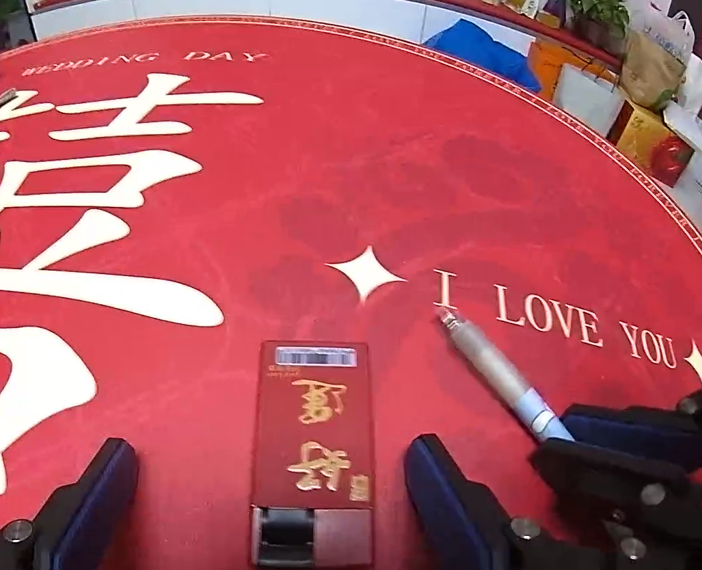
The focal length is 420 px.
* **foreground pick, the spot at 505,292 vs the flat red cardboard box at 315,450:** flat red cardboard box at 315,450
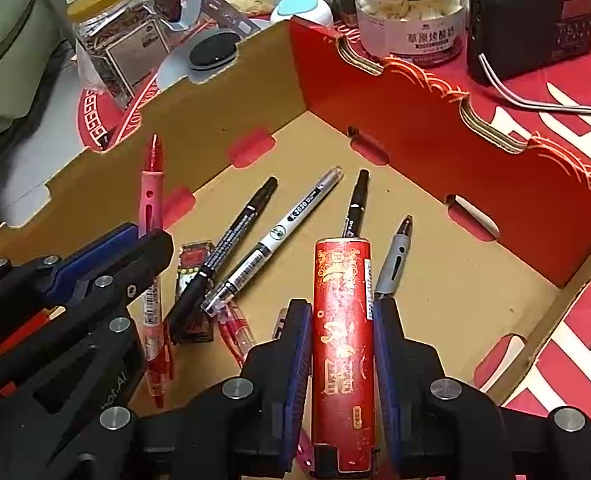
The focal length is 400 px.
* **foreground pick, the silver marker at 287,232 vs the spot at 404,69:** spot at 404,69
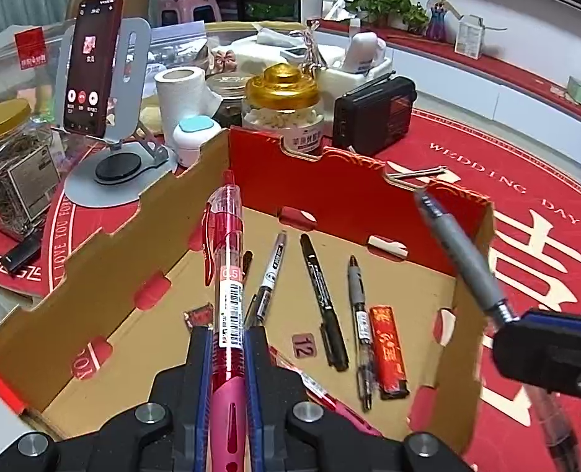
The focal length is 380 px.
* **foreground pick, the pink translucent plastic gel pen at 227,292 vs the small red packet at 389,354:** pink translucent plastic gel pen
